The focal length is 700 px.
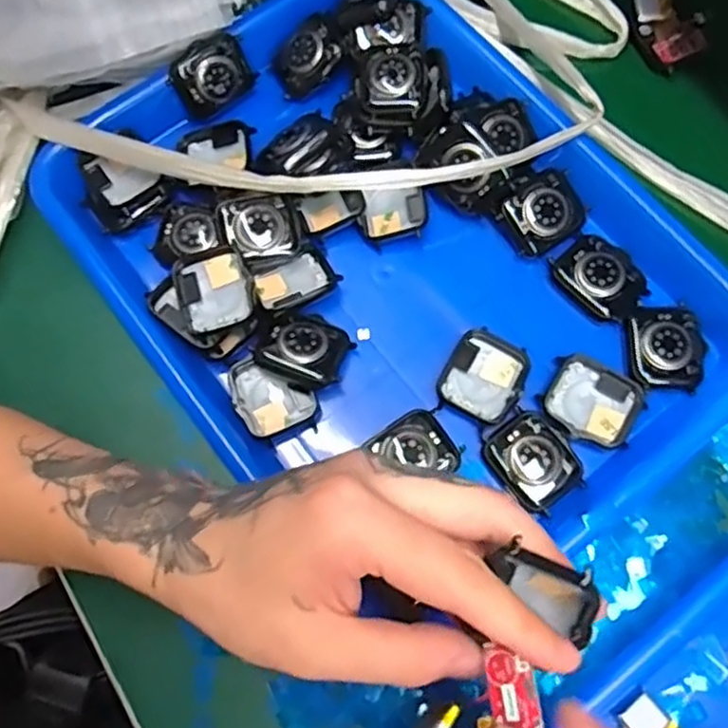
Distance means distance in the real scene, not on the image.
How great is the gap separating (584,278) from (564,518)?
123 millimetres

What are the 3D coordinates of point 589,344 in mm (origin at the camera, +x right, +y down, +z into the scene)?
(117, -10, 362)

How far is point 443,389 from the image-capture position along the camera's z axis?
1.142 ft

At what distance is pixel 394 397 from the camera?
1.168 ft

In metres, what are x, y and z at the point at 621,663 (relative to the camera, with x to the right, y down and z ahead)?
(0.111, 0.129, 0.304)

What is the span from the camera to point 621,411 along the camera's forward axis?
348 mm

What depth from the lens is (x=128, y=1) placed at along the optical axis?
0.347 meters

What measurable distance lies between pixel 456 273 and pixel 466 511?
0.582 ft

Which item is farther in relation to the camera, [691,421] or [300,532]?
[691,421]

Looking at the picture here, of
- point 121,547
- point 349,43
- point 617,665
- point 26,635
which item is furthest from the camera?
point 26,635

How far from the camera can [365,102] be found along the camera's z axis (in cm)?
37.9

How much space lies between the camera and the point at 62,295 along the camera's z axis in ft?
1.353

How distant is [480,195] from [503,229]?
2.2cm

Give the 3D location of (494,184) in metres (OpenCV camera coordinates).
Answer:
(0.068, -0.094, 0.365)

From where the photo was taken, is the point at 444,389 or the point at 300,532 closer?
the point at 300,532

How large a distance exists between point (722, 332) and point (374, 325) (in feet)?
0.578

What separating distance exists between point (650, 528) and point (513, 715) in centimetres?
15.4

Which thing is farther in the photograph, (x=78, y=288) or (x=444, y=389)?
(x=78, y=288)

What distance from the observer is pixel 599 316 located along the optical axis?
1.185ft

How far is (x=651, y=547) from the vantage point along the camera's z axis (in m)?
0.334

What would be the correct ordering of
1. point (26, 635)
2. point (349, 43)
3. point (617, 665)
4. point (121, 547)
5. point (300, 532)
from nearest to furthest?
point (300, 532) → point (121, 547) → point (617, 665) → point (349, 43) → point (26, 635)

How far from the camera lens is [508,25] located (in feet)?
1.329

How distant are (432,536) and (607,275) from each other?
204mm
